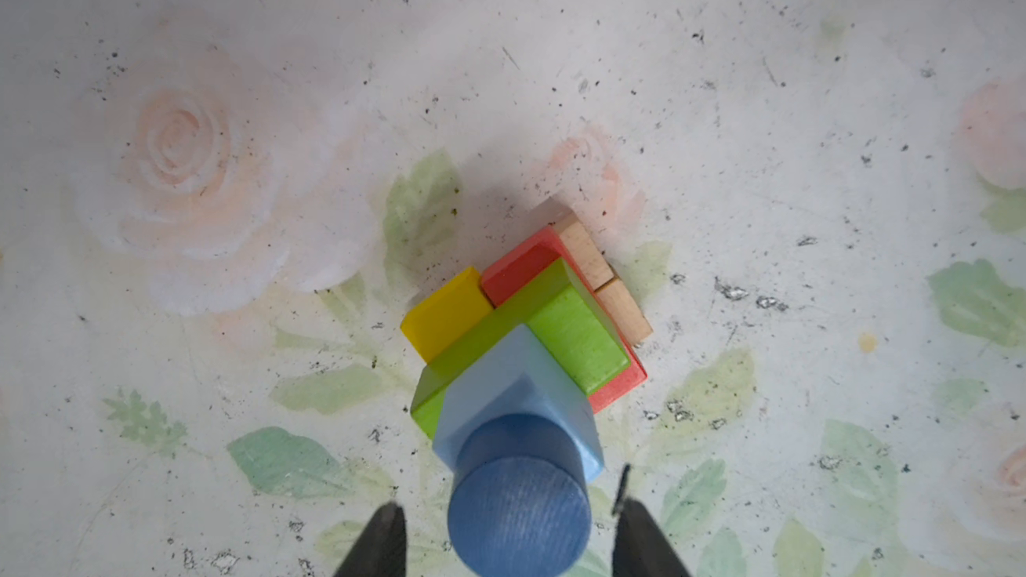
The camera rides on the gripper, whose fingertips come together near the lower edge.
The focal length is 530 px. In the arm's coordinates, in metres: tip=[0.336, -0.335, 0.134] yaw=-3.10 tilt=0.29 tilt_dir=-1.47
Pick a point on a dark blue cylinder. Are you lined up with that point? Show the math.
Dark blue cylinder: at (520, 521)
Going straight down, the gripper lands at: (508, 488)
Error right in the image ≈ 0.003 m
Error up in the image ≈ -0.007 m
Image right, in the arm's axes = (cos(yaw), sin(yaw)) = (cos(-3.10), sin(-3.10)) = (-0.999, -0.042)
Image up, in the arm's axes = (-sin(yaw), cos(yaw)) = (0.042, -0.999)
Move = error right · image right + error up · image up = 0.003 · (-0.999, -0.042) + (-0.007) · (0.042, -0.999) = (-0.003, 0.007) m
New position = tip + move = (0.336, -0.335) + (-0.003, 0.007) = (0.333, -0.328) m
Length of the move = √((-0.003)² + 0.007²) = 0.008 m
Lined up (within 0.02 m)? 0.008 < 0.02, so yes
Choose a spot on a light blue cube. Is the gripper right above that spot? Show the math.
Light blue cube: at (516, 386)
Going straight down, the gripper lands at: (508, 488)
Error right in the image ≈ 0.002 m
Error up in the image ≈ 0.015 m
Image right, in the arm's axes = (cos(yaw), sin(yaw)) = (cos(-3.10), sin(-3.10)) = (-0.999, -0.042)
Image up, in the arm's axes = (-sin(yaw), cos(yaw)) = (0.042, -0.999)
Move = error right · image right + error up · image up = 0.002 · (-0.999, -0.042) + 0.015 · (0.042, -0.999) = (-0.001, -0.015) m
New position = tip + move = (0.336, -0.335) + (-0.001, -0.015) = (0.335, -0.350) m
Length of the move = √((-0.001)² + (-0.015)²) = 0.015 m
Lined up (within 0.02 m)? 0.015 < 0.02, so yes
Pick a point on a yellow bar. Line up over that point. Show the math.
Yellow bar: at (441, 313)
Going straight down, the gripper lands at: (508, 488)
Error right in the image ≈ -0.024 m
Error up in the image ≈ 0.012 m
Image right, in the arm's axes = (cos(yaw), sin(yaw)) = (cos(-3.10), sin(-3.10)) = (-0.999, -0.042)
Image up, in the arm's axes = (-sin(yaw), cos(yaw)) = (0.042, -0.999)
Move = error right · image right + error up · image up = -0.024 · (-0.999, -0.042) + 0.012 · (0.042, -0.999) = (0.024, -0.011) m
New position = tip + move = (0.336, -0.335) + (0.024, -0.011) = (0.360, -0.346) m
Length of the move = √(0.024² + (-0.011)²) = 0.026 m
Already lined up (within 0.02 m)? 0.026 ≥ 0.02, so no
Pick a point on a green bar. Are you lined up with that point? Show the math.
Green bar: at (572, 325)
Going straight down, the gripper lands at: (508, 488)
Error right in the image ≈ 0.018 m
Error up in the image ≈ 0.017 m
Image right, in the arm's axes = (cos(yaw), sin(yaw)) = (cos(-3.10), sin(-3.10)) = (-0.999, -0.042)
Image up, in the arm's axes = (-sin(yaw), cos(yaw)) = (0.042, -0.999)
Move = error right · image right + error up · image up = 0.018 · (-0.999, -0.042) + 0.017 · (0.042, -0.999) = (-0.017, -0.018) m
New position = tip + move = (0.336, -0.335) + (-0.017, -0.018) = (0.319, -0.353) m
Length of the move = √((-0.017)² + (-0.018)²) = 0.025 m
Lined up (within 0.02 m)? 0.025 ≥ 0.02, so no
